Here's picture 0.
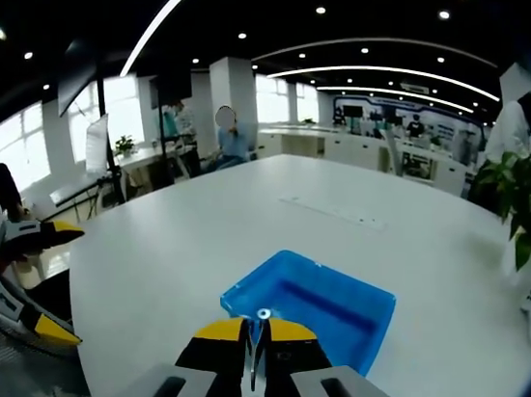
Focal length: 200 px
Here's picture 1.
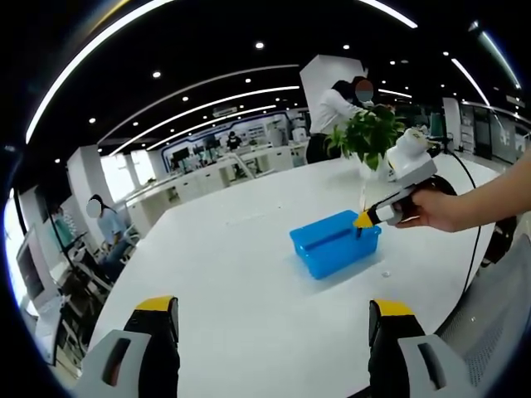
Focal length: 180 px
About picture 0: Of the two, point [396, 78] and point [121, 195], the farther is point [396, 78].
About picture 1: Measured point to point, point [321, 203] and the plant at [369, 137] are 0.3 meters apart.
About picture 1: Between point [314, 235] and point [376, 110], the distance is 0.6 meters.
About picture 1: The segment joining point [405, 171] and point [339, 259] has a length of 0.2 meters.
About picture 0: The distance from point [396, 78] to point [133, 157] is 6.0 meters.
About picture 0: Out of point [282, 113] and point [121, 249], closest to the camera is point [121, 249].
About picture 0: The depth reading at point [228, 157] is 2.2 meters.
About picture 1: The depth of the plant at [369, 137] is 0.5 meters.
